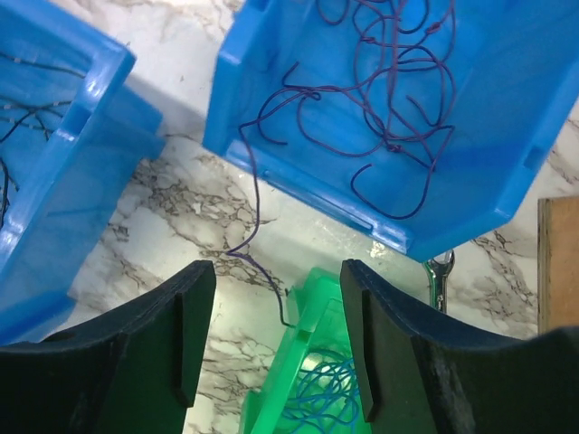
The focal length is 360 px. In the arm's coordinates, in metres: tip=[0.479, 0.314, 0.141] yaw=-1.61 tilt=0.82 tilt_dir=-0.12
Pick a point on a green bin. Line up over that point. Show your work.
Green bin: at (298, 362)
Where the gripper would land: (270, 237)
Offset right in the image ≈ 0.013 m
Offset up in the image ≈ -0.063 m
Image right, in the arm's axes = (cos(yaw), sin(yaw)) = (cos(-1.61), sin(-1.61)) = (-0.039, -0.999)
Image up, in the arm's axes = (-sin(yaw), cos(yaw)) = (0.999, -0.039)
Move = offset right × image right + offset up × image up = 0.013 × (-0.039, -0.999) + (-0.063) × (0.999, -0.039) = (-0.063, -0.011) m
New position = tip + move = (0.479, 0.314) + (-0.063, -0.011) = (0.416, 0.303) m
Length of the move = √((-0.063)² + (-0.011)²) = 0.064 m
Lined up before the move (within 0.02 m)? 0.064 ≥ 0.02, so no
